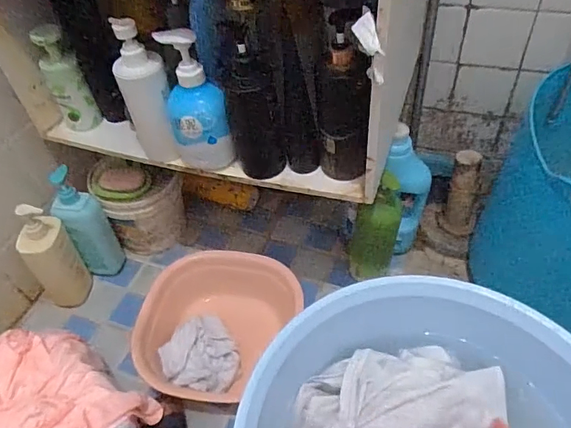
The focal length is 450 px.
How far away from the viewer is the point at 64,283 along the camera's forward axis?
86.5 centimetres

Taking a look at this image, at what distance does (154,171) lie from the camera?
34.97 inches

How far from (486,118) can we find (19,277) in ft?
3.296

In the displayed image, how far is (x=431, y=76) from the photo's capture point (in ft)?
2.943

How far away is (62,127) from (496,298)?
2.379 ft

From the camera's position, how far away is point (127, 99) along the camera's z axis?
0.645m

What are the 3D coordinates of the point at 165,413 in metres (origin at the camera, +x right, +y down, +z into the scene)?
(-0.197, 0.329, 0.737)

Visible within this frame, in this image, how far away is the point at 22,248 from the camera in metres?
0.784

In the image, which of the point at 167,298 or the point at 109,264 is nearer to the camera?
the point at 167,298

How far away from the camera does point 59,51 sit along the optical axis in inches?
27.00

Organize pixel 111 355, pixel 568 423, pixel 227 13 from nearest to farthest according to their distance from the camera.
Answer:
pixel 568 423 → pixel 227 13 → pixel 111 355

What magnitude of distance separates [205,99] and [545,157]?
648 mm

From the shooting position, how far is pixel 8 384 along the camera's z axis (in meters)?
0.639

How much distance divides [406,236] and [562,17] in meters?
0.471

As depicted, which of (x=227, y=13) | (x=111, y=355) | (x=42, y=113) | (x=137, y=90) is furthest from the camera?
(x=111, y=355)

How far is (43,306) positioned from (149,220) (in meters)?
0.258

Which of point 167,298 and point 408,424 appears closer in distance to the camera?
point 408,424

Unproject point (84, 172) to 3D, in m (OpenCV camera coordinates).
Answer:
(-0.412, -0.086, 0.918)

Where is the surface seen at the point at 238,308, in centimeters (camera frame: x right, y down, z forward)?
(-9.1, 18.5, 87.4)

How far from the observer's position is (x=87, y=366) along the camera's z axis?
0.685 m

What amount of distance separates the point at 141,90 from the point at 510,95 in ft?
2.317

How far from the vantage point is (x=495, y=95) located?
906 millimetres

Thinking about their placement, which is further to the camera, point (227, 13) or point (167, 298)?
point (167, 298)
